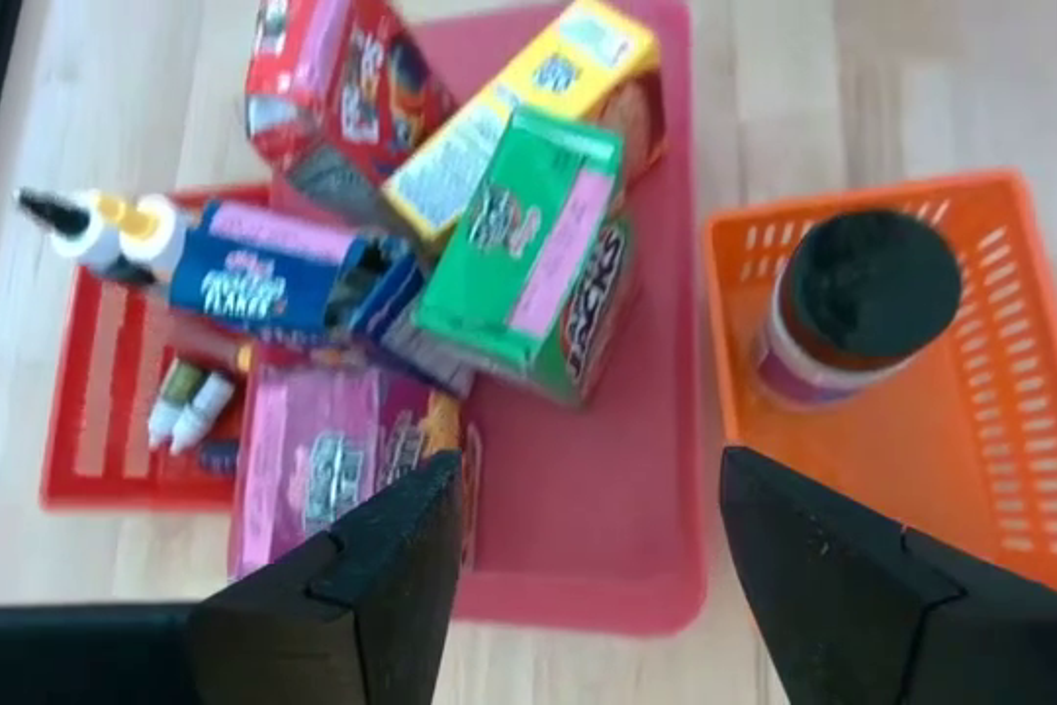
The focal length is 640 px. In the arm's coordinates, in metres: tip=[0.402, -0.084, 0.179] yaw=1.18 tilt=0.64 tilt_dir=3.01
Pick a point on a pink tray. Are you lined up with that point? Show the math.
Pink tray: at (592, 517)
Spot straight below the gripper: (632, 505)
Error right in the image ≈ -0.018 m
Error up in the image ≈ -0.005 m
Image right, in the arm's axes = (cos(yaw), sin(yaw)) = (cos(1.18), sin(1.18)) = (0.381, 0.925)
Image up, in the arm's axes = (-sin(yaw), cos(yaw)) = (-0.925, 0.381)
Move = error right × image right + error up × image up = -0.018 × (0.381, 0.925) + (-0.005) × (-0.925, 0.381) = (-0.002, -0.019) m
Goal = tip + move = (0.402, -0.084) + (-0.002, -0.019) = (0.400, -0.103) m
Distance to move = √((-0.002)² + (-0.019)²) = 0.019 m
Lined up (within 0.02 m)? 0.019 < 0.02, so yes
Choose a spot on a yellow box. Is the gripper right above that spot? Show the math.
Yellow box: at (584, 75)
Spot straight below the gripper: (632, 505)
Error right in the image ≈ -0.008 m
Error up in the image ≈ 0.160 m
Image right, in the arm's axes = (cos(yaw), sin(yaw)) = (cos(1.18), sin(1.18)) = (0.381, 0.925)
Image up, in the arm's axes = (-sin(yaw), cos(yaw)) = (-0.925, 0.381)
Move = error right × image right + error up × image up = -0.008 × (0.381, 0.925) + 0.160 × (-0.925, 0.381) = (-0.151, 0.054) m
Goal = tip + move = (0.402, -0.084) + (-0.151, 0.054) = (0.251, -0.030) m
Distance to move = √((-0.151)² + 0.054²) = 0.160 m
Lined up (within 0.02 m)? 0.160 ≥ 0.02, so no
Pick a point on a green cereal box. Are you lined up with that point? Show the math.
Green cereal box: at (531, 284)
Spot straight below the gripper: (632, 505)
Error right in the image ≈ -0.022 m
Error up in the image ≈ 0.060 m
Image right, in the arm's axes = (cos(yaw), sin(yaw)) = (cos(1.18), sin(1.18)) = (0.381, 0.925)
Image up, in the arm's axes = (-sin(yaw), cos(yaw)) = (-0.925, 0.381)
Move = error right × image right + error up × image up = -0.022 × (0.381, 0.925) + 0.060 × (-0.925, 0.381) = (-0.064, 0.003) m
Goal = tip + move = (0.402, -0.084) + (-0.064, 0.003) = (0.338, -0.081) m
Distance to move = √((-0.064)² + 0.003²) = 0.064 m
Lined up (within 0.02 m)? 0.064 ≥ 0.02, so no
